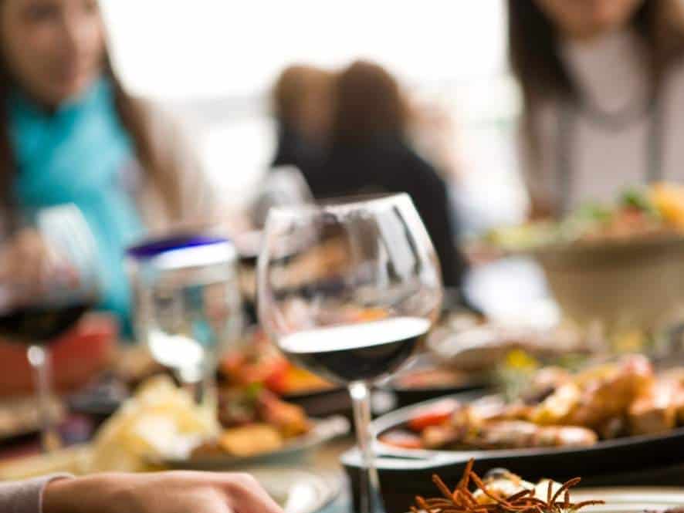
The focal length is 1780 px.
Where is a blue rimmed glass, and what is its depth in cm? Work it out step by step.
Pixel: (187, 305)
Endpoints: (176, 235), (205, 413)
Size in the image = sqrt((205 - 176)^2 + (413 - 235)^2) = 180 px
Actual size: about 15.1 cm
Depth = focal length * actual size / size in the image = 1780 * 15.1 / 180 = 149.3 cm
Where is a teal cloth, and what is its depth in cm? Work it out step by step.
Pixel: (82, 177)
Endpoints: (20, 92), (130, 329)
Size in the image = sqrt((130 - 20)^2 + (329 - 92)^2) = 261 px
Actual size: about 42.7 cm
Depth = focal length * actual size / size in the image = 1780 * 42.7 / 261 = 291.2 cm
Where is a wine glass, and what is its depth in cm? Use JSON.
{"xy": [349, 299], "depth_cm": 110.4}
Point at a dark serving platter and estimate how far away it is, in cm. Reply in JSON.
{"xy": [563, 463], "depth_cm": 108.9}
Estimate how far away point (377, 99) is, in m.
3.70
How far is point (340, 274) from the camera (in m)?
1.08
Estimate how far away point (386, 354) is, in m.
1.07
